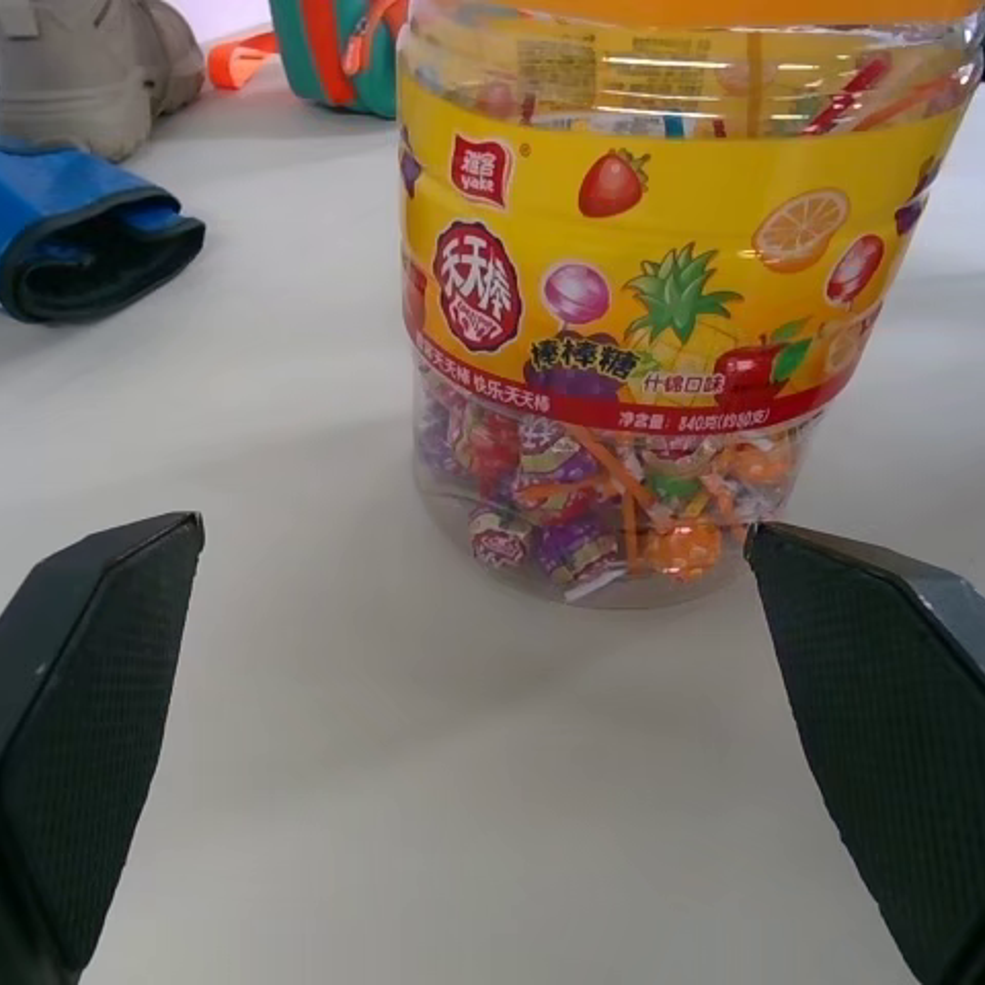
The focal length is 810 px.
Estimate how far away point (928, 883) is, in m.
0.067
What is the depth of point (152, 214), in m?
0.376
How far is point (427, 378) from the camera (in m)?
0.206
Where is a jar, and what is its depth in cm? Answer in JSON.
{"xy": [667, 195], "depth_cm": 14.1}
